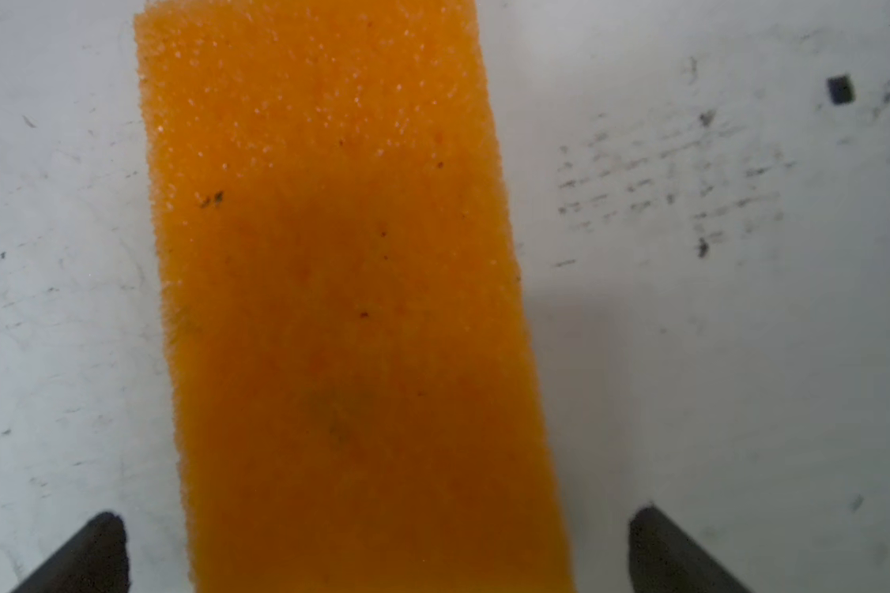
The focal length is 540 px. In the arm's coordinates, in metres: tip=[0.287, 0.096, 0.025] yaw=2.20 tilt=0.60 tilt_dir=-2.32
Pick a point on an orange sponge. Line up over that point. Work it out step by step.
Orange sponge: pixel (367, 471)
Spot straight below the gripper: (372, 535)
Error right in the picture ~ 0.000 m
Error up in the picture ~ 0.010 m
Picture right, in the arm's axes = (cos(yaw), sin(yaw)) = (cos(2.20), sin(2.20)) = (-0.589, 0.808)
Picture up, in the arm's axes = (-sin(yaw), cos(yaw)) = (-0.808, -0.589)
Move = error right * picture right + error up * picture up = 0.000 * (-0.589, 0.808) + 0.010 * (-0.808, -0.589) = (-0.008, -0.006) m
Target = tip + move = (0.287, 0.096) + (-0.008, -0.006) = (0.279, 0.090) m
Length of the move = sqrt((-0.008)**2 + (-0.006)**2) = 0.010 m
Lined up to begin with (within 0.02 m)? 0.010 < 0.02, so yes
